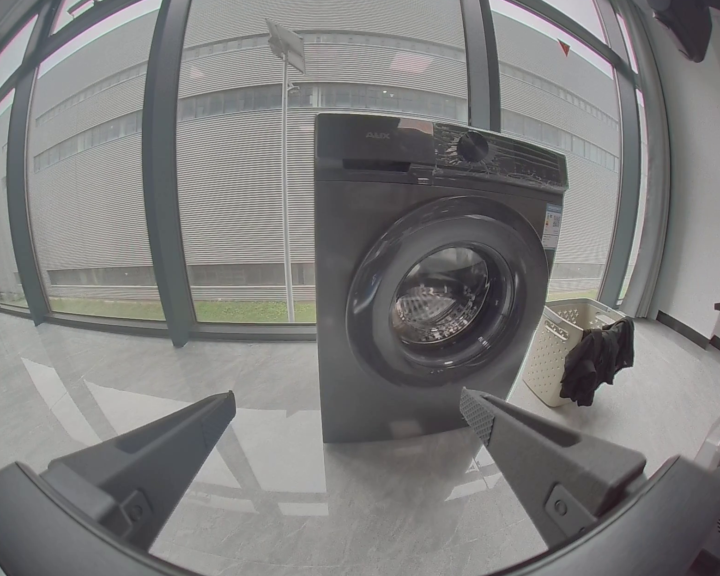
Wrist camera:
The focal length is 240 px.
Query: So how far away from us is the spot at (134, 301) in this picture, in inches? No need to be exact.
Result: About 41 in
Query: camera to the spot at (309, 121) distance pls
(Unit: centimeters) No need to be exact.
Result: About 87 cm
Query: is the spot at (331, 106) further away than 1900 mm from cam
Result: Nope
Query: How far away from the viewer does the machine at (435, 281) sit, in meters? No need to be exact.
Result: About 0.56 m
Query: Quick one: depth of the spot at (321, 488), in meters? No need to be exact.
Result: About 0.52 m
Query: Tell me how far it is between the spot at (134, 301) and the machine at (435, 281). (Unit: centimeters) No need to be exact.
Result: About 155 cm
